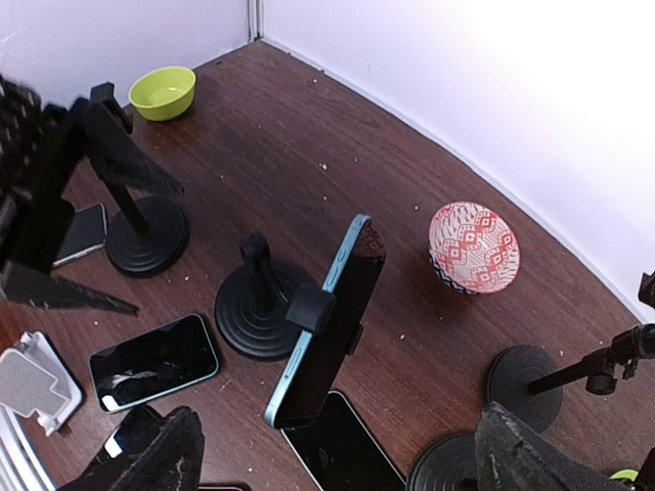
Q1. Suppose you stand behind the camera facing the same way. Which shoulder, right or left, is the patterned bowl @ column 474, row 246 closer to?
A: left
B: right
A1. B

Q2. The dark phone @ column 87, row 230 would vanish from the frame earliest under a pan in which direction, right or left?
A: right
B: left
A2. A

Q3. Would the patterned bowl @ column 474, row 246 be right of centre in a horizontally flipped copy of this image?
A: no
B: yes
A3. A

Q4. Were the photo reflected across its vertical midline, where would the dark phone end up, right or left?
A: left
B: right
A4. B

